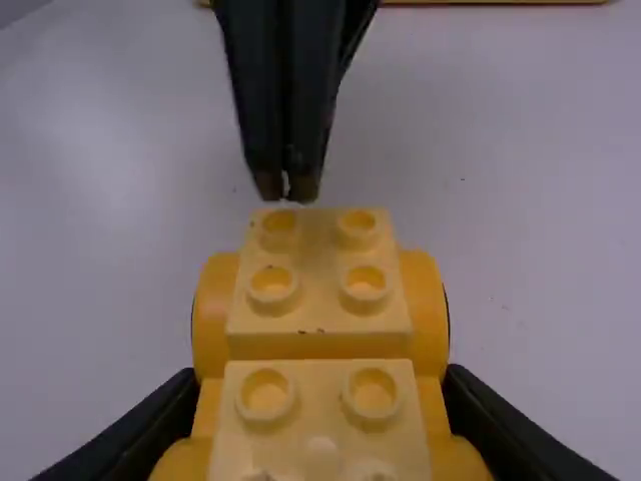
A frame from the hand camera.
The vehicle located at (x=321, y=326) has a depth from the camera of 0.072m.
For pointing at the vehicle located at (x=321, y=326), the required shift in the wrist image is up.
